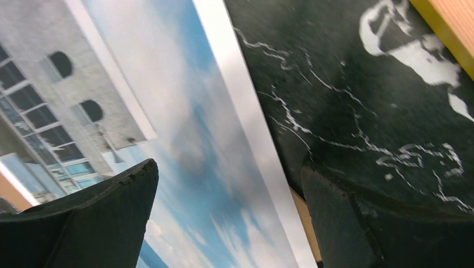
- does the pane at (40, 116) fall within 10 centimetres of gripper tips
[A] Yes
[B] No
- B
